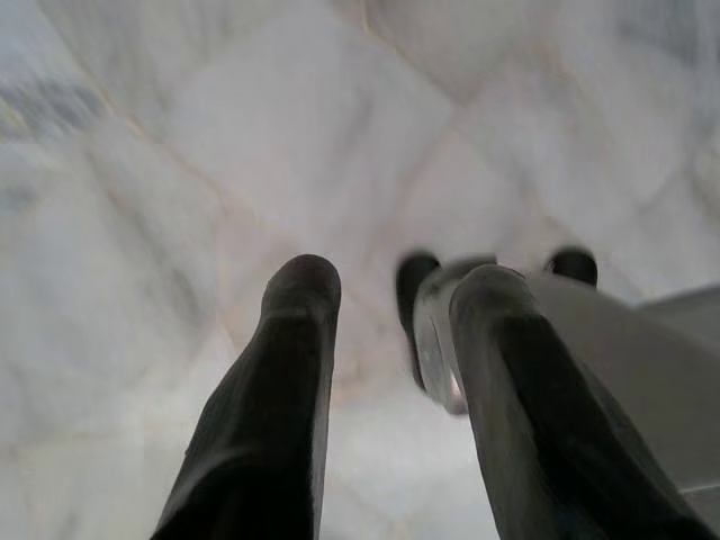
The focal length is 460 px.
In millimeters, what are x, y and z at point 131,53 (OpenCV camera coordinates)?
(-302, -287, 597)

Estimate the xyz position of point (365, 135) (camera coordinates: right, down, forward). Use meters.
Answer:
(0.006, -0.181, 0.609)

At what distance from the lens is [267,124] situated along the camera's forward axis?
1.985 feet

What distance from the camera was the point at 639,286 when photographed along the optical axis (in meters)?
0.623

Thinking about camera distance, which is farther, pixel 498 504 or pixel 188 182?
pixel 188 182

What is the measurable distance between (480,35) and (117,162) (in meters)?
0.512

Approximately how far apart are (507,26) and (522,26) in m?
0.019

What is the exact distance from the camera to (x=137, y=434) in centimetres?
64.8

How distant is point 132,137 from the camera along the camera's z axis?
0.607 metres

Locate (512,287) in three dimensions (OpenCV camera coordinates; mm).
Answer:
(31, 3, 94)

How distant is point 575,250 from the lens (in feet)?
2.025

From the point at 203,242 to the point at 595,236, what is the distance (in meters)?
0.535

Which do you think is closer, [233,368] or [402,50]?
[233,368]

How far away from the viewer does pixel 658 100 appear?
601 millimetres

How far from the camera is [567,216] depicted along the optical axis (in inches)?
24.23

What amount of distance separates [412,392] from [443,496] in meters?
0.159

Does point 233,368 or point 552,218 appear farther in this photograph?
point 552,218

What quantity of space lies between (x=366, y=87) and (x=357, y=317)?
31.0 centimetres

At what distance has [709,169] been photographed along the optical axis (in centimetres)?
60.9

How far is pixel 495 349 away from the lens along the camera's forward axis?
2.86 inches

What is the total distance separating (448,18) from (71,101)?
1.677 feet
